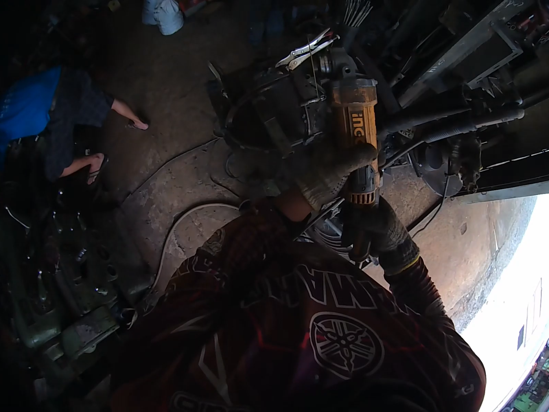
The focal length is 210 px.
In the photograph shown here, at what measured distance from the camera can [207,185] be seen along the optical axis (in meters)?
1.430

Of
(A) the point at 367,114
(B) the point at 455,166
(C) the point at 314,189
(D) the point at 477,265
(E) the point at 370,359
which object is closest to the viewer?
(E) the point at 370,359

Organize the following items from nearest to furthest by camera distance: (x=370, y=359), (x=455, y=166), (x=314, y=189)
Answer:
(x=370, y=359) → (x=314, y=189) → (x=455, y=166)

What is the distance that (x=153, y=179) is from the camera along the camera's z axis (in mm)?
1477

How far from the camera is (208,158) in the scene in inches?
57.37

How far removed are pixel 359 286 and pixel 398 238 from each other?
10.4 centimetres

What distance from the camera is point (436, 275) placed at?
4.735ft

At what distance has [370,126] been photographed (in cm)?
25.7

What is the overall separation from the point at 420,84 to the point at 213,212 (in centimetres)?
135.8

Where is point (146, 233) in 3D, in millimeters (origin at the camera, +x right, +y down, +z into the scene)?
(-1026, 202, 1444)

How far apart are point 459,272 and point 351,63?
2356mm

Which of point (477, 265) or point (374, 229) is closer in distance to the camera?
point (374, 229)

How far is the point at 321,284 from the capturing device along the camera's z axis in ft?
0.894

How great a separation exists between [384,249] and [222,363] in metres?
0.304

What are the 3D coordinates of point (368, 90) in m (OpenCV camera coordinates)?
(0.119, -0.156, 0.230)

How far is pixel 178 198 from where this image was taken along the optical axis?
143.7cm

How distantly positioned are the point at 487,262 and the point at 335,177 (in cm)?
300.3

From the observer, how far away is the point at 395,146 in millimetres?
562

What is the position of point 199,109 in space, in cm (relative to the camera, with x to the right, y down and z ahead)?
(-64.9, -81.5, 158.3)

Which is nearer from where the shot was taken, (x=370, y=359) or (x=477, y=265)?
(x=370, y=359)

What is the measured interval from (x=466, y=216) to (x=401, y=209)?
0.877 metres

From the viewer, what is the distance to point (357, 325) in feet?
0.674

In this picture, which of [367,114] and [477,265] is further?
[477,265]
